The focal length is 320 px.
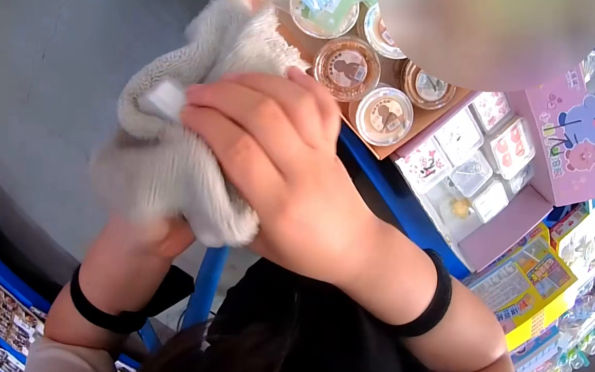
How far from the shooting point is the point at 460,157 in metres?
0.35

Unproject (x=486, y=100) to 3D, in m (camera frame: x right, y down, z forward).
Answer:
(0.226, -0.103, 0.320)

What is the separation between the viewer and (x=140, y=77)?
174mm

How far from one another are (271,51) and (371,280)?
153 millimetres

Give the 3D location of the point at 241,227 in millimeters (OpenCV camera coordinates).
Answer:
(-25, 19, 141)

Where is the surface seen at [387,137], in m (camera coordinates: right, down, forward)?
(0.092, -0.051, 0.314)

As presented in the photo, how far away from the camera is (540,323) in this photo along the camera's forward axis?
0.43 m

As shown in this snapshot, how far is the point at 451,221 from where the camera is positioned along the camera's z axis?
0.44 metres

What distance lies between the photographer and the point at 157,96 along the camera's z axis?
0.16m

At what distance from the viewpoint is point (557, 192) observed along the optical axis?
0.35m

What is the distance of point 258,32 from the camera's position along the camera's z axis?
172 mm

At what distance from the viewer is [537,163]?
34.7 cm

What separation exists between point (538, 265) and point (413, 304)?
1.514ft

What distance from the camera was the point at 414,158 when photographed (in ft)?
1.15
